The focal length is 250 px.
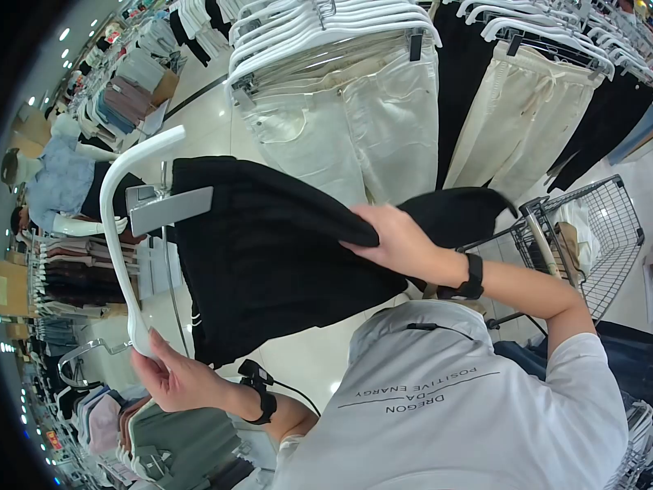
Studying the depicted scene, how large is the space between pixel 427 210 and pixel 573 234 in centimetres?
84.4

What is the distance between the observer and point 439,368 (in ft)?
0.866

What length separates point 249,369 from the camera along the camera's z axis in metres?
0.351

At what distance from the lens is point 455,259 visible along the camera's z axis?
31.2 centimetres

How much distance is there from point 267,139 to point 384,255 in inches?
12.75

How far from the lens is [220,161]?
142 mm

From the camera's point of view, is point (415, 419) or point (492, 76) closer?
point (415, 419)

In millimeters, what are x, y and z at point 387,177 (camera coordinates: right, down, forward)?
(196, -226, 795)

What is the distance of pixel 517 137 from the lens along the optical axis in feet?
1.685

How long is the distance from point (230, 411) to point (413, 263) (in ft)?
1.033

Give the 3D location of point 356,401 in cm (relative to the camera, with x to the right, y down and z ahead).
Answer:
(3.0, 18.9, 26.1)

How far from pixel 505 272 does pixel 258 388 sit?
1.367 feet

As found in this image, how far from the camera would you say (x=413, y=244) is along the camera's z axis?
31.6 cm

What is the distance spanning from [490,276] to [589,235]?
1049mm

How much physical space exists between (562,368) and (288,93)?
550 millimetres

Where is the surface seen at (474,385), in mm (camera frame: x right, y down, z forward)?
(152, 151, 201)

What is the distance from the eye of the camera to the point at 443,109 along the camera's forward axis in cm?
54.5

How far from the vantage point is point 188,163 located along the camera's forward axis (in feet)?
0.420

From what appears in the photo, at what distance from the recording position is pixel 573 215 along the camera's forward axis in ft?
2.298
